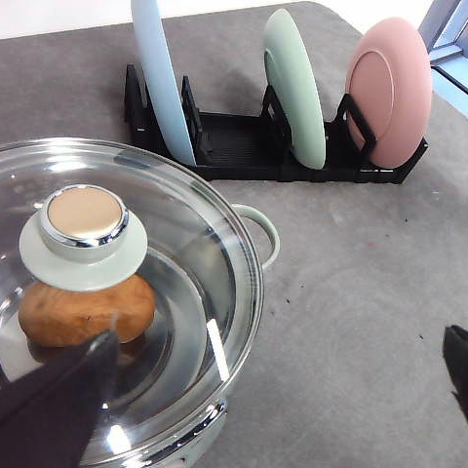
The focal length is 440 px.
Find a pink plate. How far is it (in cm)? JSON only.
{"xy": [388, 78], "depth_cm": 55.5}
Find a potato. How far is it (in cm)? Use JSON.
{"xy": [57, 317], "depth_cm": 31.4}
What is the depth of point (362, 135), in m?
0.630
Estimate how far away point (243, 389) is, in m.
0.417
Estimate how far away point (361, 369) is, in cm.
46.9
